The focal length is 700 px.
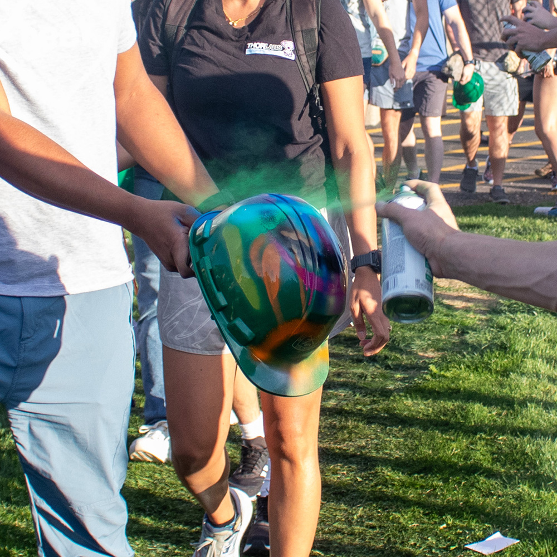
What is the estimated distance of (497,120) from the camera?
22.8ft

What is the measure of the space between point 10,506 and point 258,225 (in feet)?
6.87

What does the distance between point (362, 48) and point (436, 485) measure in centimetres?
443

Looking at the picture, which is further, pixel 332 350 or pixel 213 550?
pixel 332 350

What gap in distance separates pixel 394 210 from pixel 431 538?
1.43 metres

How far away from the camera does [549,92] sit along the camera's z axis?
5.58m

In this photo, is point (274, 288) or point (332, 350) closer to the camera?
point (274, 288)

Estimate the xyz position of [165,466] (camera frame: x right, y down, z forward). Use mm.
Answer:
(-511, 848, 3156)

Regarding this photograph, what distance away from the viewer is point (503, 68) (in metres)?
6.73

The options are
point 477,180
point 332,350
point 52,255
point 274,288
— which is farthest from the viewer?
point 477,180

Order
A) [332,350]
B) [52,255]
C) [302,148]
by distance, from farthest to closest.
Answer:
[332,350] → [302,148] → [52,255]

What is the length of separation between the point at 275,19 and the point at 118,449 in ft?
4.50

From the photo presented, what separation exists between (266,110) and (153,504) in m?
1.68

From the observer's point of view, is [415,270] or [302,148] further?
[302,148]

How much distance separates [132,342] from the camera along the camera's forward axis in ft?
6.45

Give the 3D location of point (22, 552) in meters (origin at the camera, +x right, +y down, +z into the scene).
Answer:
(-0.94, 1.01, 2.58)

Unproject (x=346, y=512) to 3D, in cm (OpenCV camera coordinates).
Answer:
(27, 91, 274)

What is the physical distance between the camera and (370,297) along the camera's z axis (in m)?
2.07

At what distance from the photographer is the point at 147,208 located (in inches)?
56.7

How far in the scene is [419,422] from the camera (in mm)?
3299

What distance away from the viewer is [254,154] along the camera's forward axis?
219 cm

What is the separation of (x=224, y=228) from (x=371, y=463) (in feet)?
6.40

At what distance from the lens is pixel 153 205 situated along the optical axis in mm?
1450
